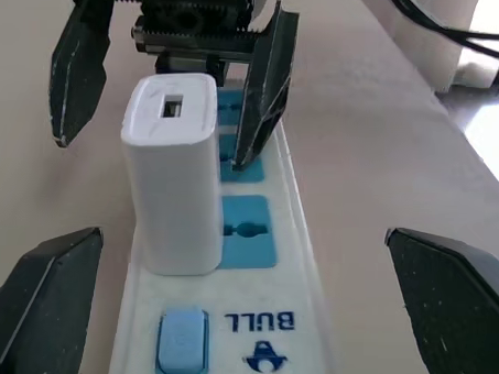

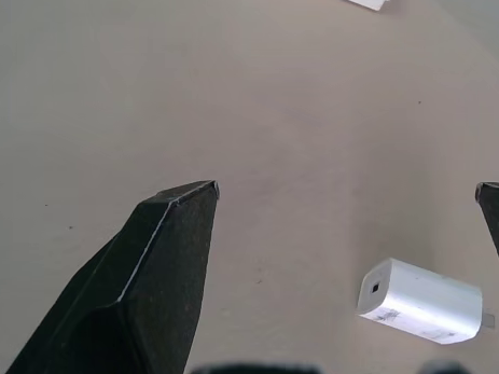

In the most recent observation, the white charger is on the right.
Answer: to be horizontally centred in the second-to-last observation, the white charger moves right.
